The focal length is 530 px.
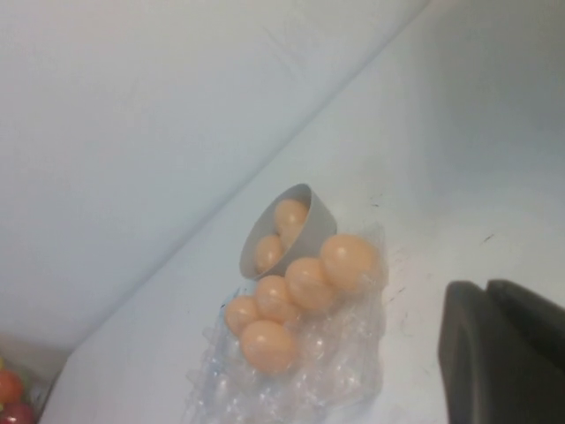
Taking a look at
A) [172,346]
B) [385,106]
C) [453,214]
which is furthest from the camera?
[172,346]

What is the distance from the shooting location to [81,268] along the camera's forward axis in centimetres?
102.6

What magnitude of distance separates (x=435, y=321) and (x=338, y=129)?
38.3cm

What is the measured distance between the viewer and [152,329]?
34.44 inches

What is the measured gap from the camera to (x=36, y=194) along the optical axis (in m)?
0.91

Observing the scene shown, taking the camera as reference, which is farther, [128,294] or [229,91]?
[128,294]

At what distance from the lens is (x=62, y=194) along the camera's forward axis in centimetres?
91.0

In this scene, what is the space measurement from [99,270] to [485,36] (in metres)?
0.80

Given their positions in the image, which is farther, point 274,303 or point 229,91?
point 229,91

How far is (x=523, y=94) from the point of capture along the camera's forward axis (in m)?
0.42

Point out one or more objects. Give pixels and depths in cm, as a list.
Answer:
- egg box [327, 372]: 42.8 cm

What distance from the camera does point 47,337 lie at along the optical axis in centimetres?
117.1

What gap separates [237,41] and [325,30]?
0.12 metres

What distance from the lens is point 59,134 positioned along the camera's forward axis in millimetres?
836

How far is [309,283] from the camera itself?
45.9 cm

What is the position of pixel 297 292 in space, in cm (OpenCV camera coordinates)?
(1.9, 6.5, 46.3)

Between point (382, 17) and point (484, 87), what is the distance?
0.946ft

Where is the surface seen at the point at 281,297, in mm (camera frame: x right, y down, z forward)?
(5, 72, 484)
